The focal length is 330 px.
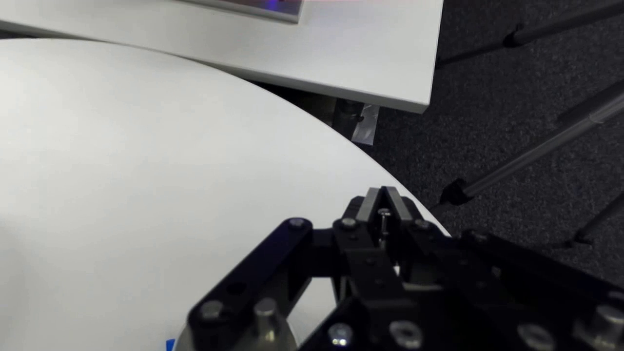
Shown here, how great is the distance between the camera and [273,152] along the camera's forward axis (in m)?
0.370

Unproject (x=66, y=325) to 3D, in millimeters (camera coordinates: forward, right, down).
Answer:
(323, -233, 145)

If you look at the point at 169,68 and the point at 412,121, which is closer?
the point at 169,68

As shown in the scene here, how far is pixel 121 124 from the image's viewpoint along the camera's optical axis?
1.238 ft

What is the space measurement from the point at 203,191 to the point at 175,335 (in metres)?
0.142

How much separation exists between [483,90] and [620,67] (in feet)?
1.706

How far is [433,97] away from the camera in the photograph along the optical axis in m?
1.186

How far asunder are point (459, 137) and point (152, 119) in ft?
3.419

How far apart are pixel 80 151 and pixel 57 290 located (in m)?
0.145

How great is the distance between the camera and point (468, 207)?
1.087m

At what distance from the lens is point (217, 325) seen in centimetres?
8.1

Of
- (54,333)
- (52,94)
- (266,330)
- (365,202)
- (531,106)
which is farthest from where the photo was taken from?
(531,106)

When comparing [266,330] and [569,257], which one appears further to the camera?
[569,257]

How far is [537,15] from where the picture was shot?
127.2cm

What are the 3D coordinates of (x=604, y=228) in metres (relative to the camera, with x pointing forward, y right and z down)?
(1.071, 0.952, 0.173)

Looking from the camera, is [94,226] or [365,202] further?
[94,226]

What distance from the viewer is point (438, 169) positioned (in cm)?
111.8

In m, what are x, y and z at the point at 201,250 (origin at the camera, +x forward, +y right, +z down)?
(0.343, -0.108, 0.077)

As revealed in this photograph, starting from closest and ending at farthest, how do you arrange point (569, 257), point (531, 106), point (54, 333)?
point (54, 333)
point (569, 257)
point (531, 106)

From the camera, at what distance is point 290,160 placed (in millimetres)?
367

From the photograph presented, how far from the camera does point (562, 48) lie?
4.063 feet

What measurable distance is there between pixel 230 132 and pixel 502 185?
104.3 centimetres

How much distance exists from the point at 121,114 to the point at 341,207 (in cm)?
27.0
